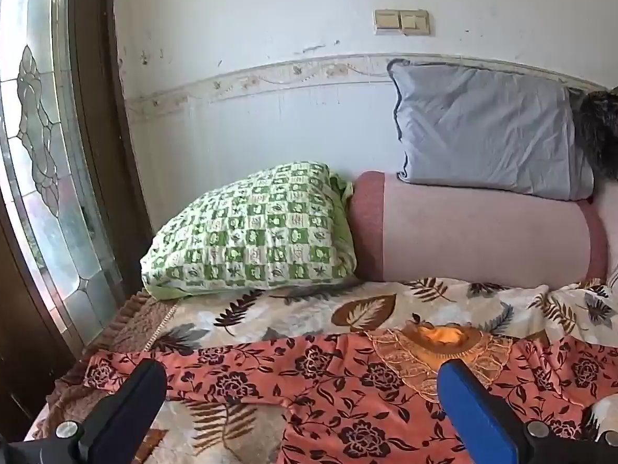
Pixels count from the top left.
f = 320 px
**How long is it, the green checked pillow at x=276, y=229?**
Maybe 0.501 meters.

**Let me check the distance from the green checked pillow at x=276, y=229 to the grey pillow at x=473, y=127.**
Looks like 0.601 meters.

